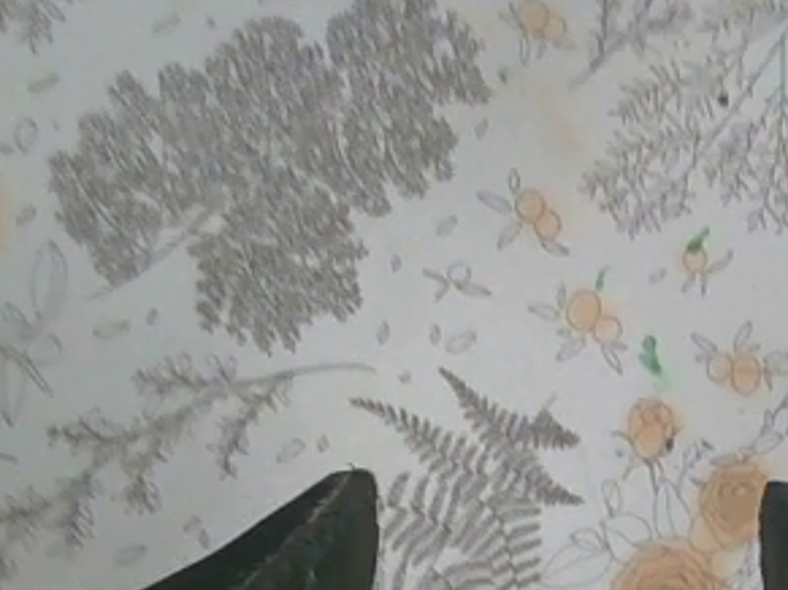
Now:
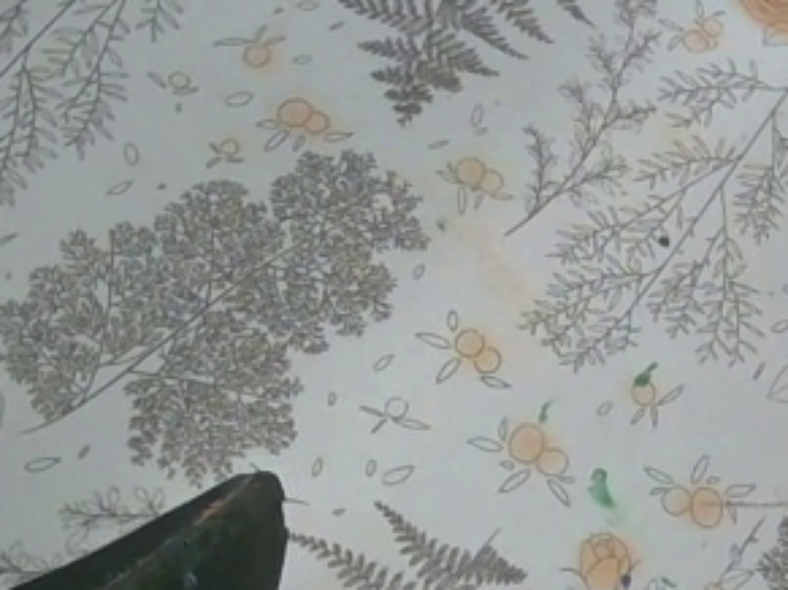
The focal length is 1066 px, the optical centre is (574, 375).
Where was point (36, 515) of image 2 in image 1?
[110, 382]
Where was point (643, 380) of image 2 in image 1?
[694, 247]
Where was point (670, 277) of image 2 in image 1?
[727, 139]
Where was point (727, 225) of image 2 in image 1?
[784, 84]
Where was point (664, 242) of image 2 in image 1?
[723, 100]
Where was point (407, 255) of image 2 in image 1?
[469, 110]
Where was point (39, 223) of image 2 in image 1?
[82, 63]
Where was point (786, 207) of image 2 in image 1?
out of view
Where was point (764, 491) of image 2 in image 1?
out of view
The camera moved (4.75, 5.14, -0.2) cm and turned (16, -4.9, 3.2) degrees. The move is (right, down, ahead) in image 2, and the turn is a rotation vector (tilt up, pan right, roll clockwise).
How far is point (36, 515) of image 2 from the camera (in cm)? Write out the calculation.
Same point in image 1: (110, 382)
Lens distortion: small
Corrected for the turn = (110, 382) rotated by (-16, 4.9, -3.2) degrees = (207, 707)
Disparity in y = 707 - 515 = 192 px
Pixels from centre = 707 - 375 = 332 px
Depth = (focal length · move down - pixels from centre · move ahead) / disparity = (1066 · 5.14 - 332 · (-0.2)) / 192 = (5479.24 - (-66.4)) / 192 = 5545.64 / 192 = 28.9 cm
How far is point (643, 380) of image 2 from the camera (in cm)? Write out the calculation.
Same point in image 1: (694, 247)
Lens distortion: small
Corrected for the turn = (694, 247) rotated by (-16, 4.9, -3.2) degrees = (790, 538)
Disparity in y = 538 - 380 = 158 px
Pixels from centre = 538 - 375 = 163 px
Depth = (focal length · move down - pixels from centre · move ahead) / disparity = (1066 · 5.14 - 163 · (-0.2)) / 158 = (5479.24 - (-32.6)) / 158 = 5511.84 / 158 = 34.9 cm
